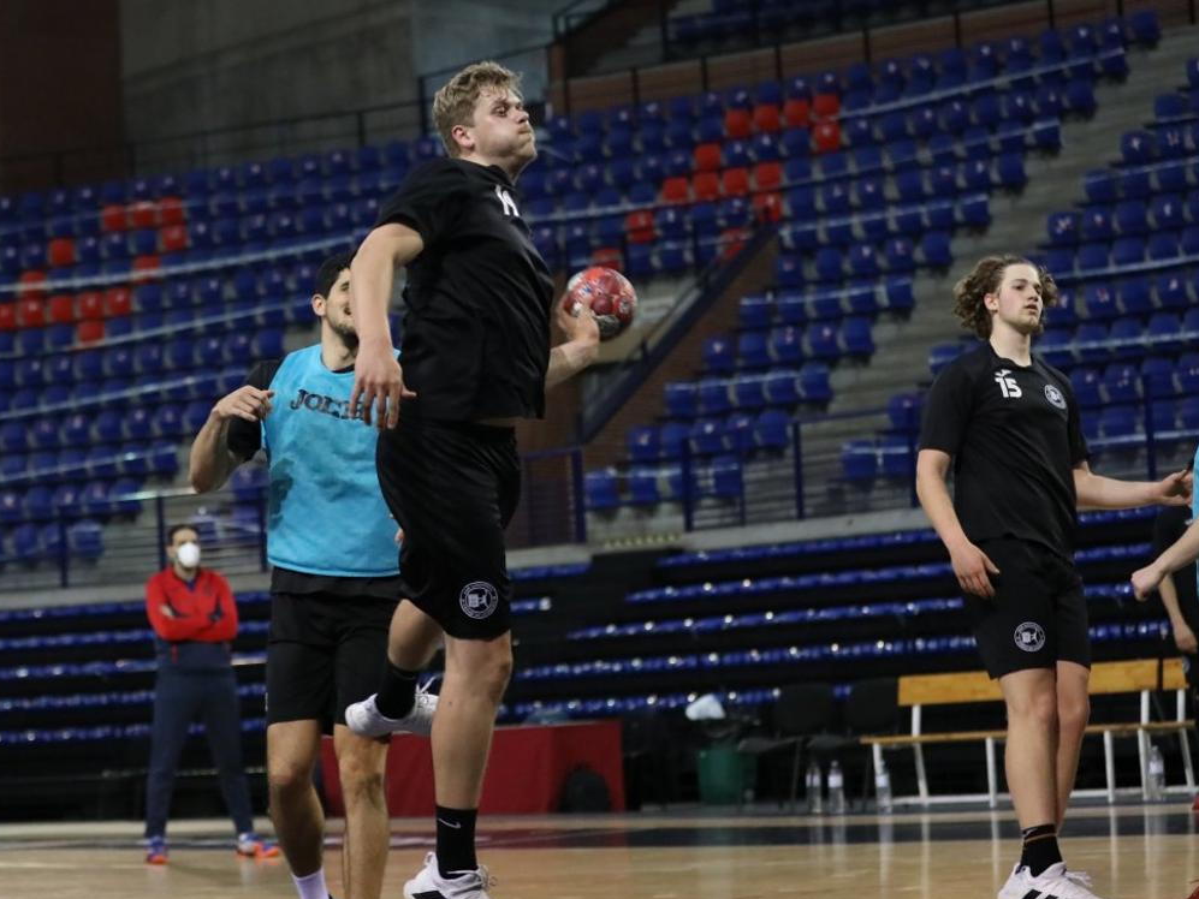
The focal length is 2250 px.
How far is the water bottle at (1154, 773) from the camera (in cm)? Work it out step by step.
Opposite edges: (1154, 745), (1154, 800)
Physical size ~ 37.2 cm
Size in the image = 800 - 745 = 55 px
Depth = focal length * physical size / size in the image = 2250 * 37.2 / 55 = 1521.8 cm
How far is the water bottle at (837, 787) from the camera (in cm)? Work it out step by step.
Opposite edges: (832, 760), (840, 814)
Physical size ~ 38.1 cm
Size in the image = sqrt((840 - 832)**2 + (814 - 760)**2) = 55 px
Depth = focal length * physical size / size in the image = 2250 * 38.1 / 55 = 1558.6 cm
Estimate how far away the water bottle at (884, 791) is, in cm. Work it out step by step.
Opposite edges: (881, 765), (885, 812)
Physical size ~ 33.0 cm
Size in the image = sqrt((885 - 881)**2 + (812 - 765)**2) = 47 px
Depth = focal length * physical size / size in the image = 2250 * 33.0 / 47 = 1579.8 cm
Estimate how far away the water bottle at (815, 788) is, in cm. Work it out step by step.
Opposite edges: (814, 763), (815, 814)
Physical size ~ 35.4 cm
Size in the image = sqrt((815 - 814)**2 + (814 - 763)**2) = 51 px
Depth = focal length * physical size / size in the image = 2250 * 35.4 / 51 = 1561.8 cm
